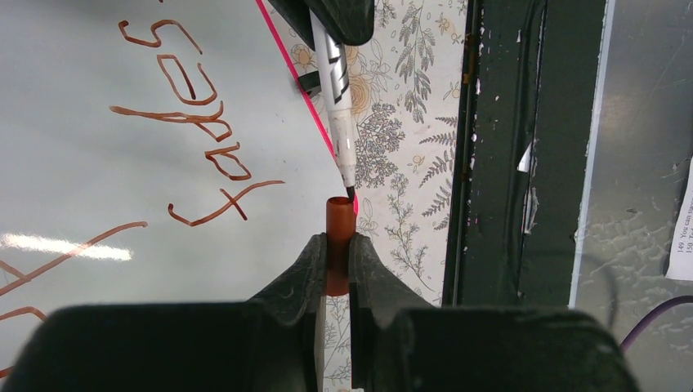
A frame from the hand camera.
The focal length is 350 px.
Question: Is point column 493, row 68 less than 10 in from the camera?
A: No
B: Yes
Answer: A

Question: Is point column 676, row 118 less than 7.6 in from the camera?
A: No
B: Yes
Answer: A

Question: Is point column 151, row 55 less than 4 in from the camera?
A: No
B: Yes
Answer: A

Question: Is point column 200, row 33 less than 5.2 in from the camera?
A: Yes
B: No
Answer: B

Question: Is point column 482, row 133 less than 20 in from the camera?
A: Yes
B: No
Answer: A

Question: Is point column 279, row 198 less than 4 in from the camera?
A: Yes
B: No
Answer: B

